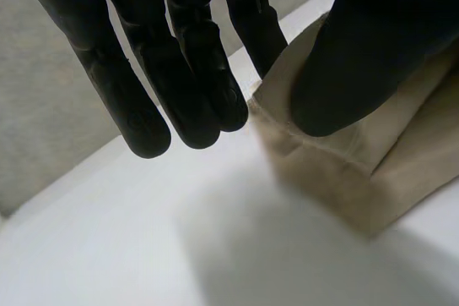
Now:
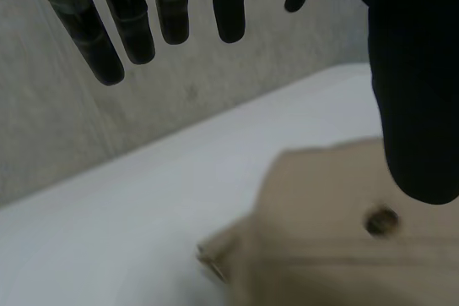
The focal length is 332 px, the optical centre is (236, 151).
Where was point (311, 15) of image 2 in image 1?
out of view
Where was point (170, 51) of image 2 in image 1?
out of view
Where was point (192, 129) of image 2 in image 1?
[311, 2]
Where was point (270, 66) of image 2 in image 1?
out of view
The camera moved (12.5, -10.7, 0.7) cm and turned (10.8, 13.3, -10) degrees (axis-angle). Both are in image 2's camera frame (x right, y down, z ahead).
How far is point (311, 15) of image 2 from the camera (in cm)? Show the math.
In image 1: out of view, so can't triangulate
Estimated depth ≈ 88.7 cm
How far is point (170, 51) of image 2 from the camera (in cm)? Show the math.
In image 1: out of view, so can't triangulate
Estimated depth ≈ 71.8 cm
